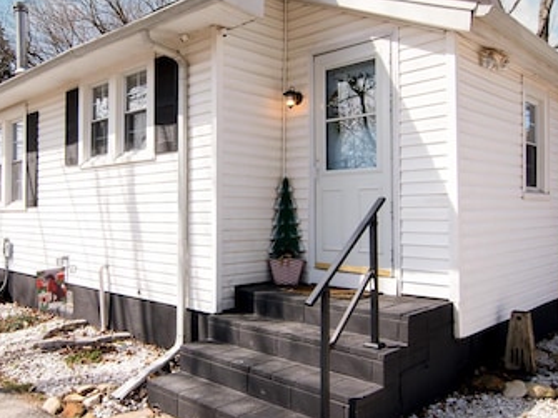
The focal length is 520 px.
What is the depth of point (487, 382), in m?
4.453
